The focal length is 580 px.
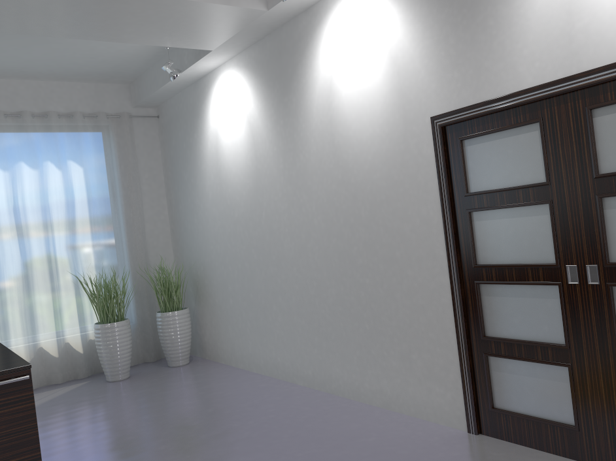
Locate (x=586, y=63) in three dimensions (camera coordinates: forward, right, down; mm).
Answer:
(2914, 1392, -837)

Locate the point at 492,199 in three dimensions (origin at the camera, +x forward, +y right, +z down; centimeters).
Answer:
(347, 110, -19)

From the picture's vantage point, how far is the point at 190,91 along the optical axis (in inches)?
260

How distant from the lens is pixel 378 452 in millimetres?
3618

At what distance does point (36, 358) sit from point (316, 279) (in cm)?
358

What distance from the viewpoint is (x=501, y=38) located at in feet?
10.8

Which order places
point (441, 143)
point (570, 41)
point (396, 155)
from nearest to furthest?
point (570, 41) < point (441, 143) < point (396, 155)

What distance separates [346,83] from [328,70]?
25cm

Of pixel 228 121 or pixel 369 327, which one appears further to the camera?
pixel 228 121

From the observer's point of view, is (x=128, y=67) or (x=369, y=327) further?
(x=128, y=67)

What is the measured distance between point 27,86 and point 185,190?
2.13 metres

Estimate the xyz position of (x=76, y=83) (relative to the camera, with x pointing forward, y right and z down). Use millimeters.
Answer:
(6926, -2789, -1766)

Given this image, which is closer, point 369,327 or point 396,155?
point 396,155

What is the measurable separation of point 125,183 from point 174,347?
2.11 m

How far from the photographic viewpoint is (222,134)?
6.09m

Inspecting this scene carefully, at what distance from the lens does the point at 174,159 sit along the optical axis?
7.16 meters

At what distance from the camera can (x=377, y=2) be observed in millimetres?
4046

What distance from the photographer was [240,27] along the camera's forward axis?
4928 millimetres

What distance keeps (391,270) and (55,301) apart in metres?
4.24

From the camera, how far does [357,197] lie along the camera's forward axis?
4.43m

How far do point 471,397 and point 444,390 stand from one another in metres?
0.23

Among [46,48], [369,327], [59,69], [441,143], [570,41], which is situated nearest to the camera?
[570,41]

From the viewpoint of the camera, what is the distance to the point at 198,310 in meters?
7.03
